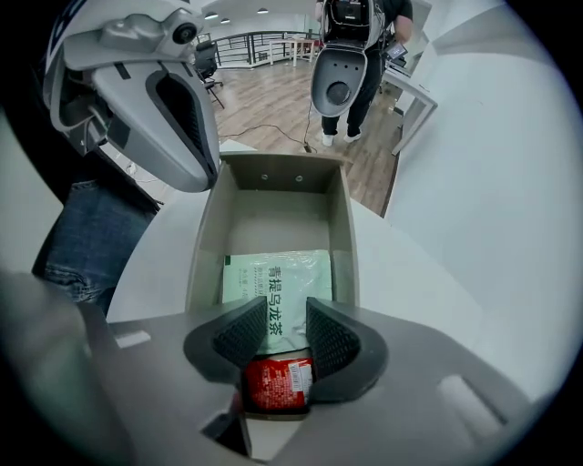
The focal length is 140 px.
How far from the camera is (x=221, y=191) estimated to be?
108 millimetres

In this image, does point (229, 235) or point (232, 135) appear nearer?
point (229, 235)

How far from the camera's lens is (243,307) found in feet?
0.291

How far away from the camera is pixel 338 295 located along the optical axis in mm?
101

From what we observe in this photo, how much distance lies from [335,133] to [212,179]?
57.51 inches

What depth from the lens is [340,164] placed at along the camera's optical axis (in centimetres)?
10.8

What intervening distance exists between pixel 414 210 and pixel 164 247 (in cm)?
97.8

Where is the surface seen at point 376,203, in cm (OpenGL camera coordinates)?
(76.4, 22.7, -105.0)

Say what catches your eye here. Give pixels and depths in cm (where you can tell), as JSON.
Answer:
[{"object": "red packet", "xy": [274, 384]}, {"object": "green packet", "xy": [278, 278], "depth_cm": 11.6}]

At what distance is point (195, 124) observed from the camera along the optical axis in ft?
0.231

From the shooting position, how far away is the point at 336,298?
0.105m

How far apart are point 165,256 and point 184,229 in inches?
1.61

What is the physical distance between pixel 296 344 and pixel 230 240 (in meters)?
0.111

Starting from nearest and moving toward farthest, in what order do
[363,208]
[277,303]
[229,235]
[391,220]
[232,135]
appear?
[277,303], [229,235], [363,208], [391,220], [232,135]

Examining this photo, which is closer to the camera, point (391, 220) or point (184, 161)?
point (184, 161)

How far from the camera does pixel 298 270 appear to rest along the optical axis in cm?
11.8

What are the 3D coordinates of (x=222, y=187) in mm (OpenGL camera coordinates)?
(-56, 37, -108)

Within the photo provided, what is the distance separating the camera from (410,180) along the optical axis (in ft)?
2.527
